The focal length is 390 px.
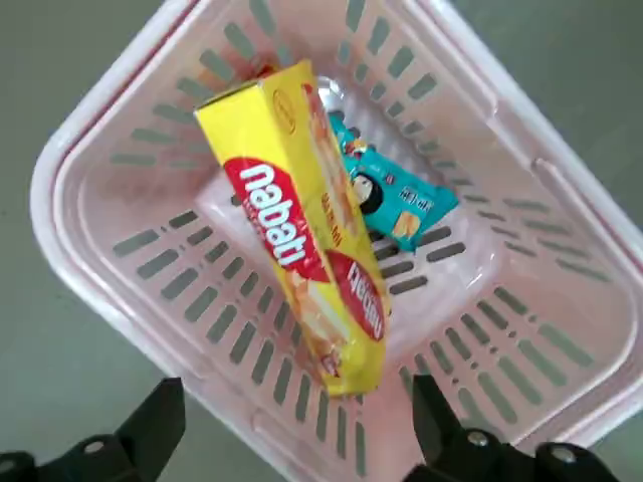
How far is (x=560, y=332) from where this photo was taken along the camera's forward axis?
0.232 m

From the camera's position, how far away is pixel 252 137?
0.594ft

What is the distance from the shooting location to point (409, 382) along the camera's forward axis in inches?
12.09

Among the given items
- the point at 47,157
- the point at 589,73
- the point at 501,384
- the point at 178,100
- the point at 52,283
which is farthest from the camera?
the point at 52,283

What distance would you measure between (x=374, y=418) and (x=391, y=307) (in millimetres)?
94

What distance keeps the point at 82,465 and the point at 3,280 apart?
1.101 ft

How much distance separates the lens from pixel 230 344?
218 millimetres

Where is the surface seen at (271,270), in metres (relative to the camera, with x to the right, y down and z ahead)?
(-0.043, 0.023, 0.325)

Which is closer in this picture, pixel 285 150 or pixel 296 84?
pixel 285 150

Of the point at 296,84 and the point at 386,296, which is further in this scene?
the point at 386,296

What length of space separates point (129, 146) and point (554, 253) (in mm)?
243

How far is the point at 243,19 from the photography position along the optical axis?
0.590 feet

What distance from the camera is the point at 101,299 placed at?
178mm

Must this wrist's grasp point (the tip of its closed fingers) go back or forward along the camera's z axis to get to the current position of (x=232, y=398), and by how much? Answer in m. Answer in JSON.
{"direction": "forward", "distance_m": 0.038}

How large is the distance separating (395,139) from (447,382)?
18.5 centimetres

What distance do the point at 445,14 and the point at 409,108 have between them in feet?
0.292

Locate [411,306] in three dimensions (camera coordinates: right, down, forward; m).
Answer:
(0.076, 0.055, 0.336)

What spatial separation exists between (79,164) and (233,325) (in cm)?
11.9

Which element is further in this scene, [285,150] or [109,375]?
[109,375]

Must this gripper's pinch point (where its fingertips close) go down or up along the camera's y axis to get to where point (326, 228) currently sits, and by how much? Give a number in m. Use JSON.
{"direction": "up", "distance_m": 0.063}

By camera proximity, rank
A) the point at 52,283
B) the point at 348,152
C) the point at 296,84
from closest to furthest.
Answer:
the point at 296,84, the point at 348,152, the point at 52,283

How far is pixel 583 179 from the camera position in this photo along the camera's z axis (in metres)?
0.162

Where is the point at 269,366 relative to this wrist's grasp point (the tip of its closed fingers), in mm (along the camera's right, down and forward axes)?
(-23, 20, 78)

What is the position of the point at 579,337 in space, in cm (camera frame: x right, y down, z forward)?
(14.6, 5.4, 22.0)

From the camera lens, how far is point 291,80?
208mm

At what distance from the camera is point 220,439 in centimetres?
36.8

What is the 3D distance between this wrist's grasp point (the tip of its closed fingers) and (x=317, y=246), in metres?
0.074
